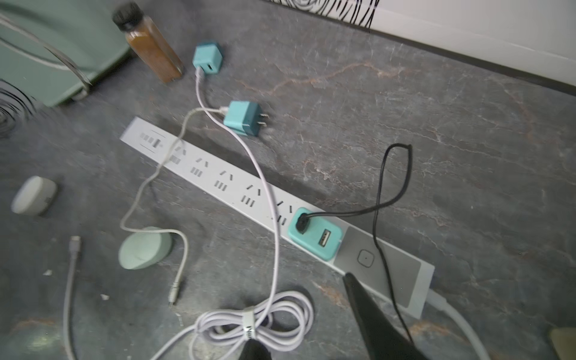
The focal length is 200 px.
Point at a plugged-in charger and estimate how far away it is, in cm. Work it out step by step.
Position in the image: (319, 236)
Edge pixels: (292, 219), (338, 247)
Size in the image = sqrt((338 - 292)^2 + (247 - 219)^2) = 54 px
True size ≈ 4.5 cm
Depth = focal length * true size / size in the image = 200 * 4.5 / 54 = 16.7 cm
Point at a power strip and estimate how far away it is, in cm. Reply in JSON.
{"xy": [232, 185], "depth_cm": 23.2}
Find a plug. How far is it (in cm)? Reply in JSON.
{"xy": [243, 114], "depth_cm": 23.7}
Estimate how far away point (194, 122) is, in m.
0.261
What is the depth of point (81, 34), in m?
0.285
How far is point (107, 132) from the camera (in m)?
0.259
